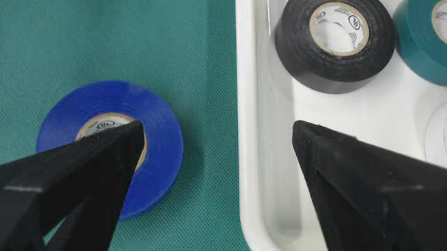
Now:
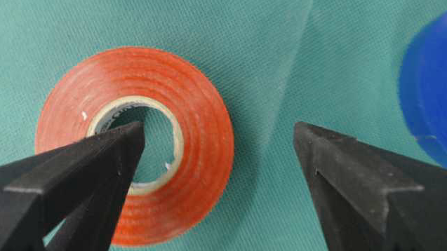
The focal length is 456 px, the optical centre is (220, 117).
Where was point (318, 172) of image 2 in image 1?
on the gripper
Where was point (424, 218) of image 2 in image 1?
on the gripper
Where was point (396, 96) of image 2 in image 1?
hidden
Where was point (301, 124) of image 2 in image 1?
on the gripper
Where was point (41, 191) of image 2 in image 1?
on the gripper
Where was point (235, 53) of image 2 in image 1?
out of view
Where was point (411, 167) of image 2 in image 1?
on the gripper
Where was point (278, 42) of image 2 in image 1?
out of view
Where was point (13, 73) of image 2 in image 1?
out of view
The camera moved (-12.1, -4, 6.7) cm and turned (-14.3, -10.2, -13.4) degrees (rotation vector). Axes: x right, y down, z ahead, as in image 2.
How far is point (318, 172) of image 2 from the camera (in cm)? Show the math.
Match in image 1: it moves with the camera, so can't triangulate
Estimated depth ≈ 13.2 cm
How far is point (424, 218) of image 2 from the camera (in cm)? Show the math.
Match in image 1: it moves with the camera, so can't triangulate
Estimated depth ≈ 7.9 cm
